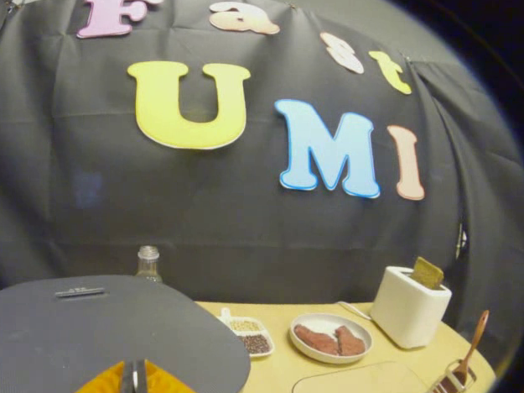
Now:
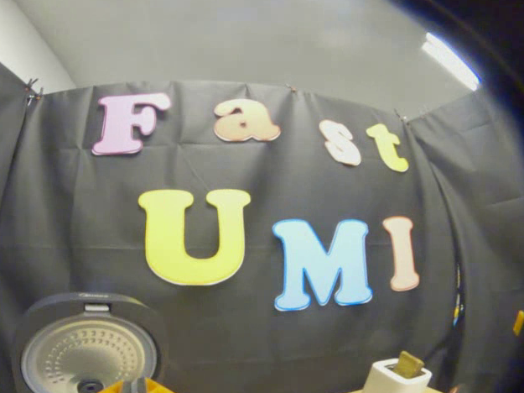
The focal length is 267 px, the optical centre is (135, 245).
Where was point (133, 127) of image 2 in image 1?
[122, 15]
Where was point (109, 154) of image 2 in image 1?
[95, 36]
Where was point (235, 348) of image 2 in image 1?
[237, 227]
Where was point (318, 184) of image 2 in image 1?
[320, 78]
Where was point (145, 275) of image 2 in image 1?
[135, 139]
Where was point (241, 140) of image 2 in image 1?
[239, 30]
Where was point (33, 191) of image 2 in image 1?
[11, 74]
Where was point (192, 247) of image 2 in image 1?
[188, 111]
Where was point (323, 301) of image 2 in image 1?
[330, 186]
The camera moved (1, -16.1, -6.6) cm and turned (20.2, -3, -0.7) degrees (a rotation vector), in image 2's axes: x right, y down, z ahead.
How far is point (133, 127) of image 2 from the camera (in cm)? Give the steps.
Same point in image 1: (122, 15)
Lens distortion: too large to triangulate
Estimated depth ≈ 98.1 cm
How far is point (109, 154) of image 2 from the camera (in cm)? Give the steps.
Same point in image 1: (95, 36)
Lens distortion: too large to triangulate
Estimated depth ≈ 95.3 cm
